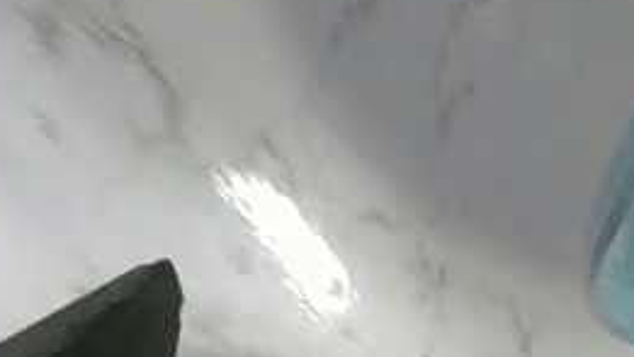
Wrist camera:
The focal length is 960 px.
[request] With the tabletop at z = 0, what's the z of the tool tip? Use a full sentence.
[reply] The tool tip's height over the tabletop is 0.088 m.
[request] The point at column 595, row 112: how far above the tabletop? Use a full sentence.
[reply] Measured up from the tabletop, the point at column 595, row 112 is at 0.000 m.
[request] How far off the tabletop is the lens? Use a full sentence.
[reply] The camera is 0.218 m above the tabletop.
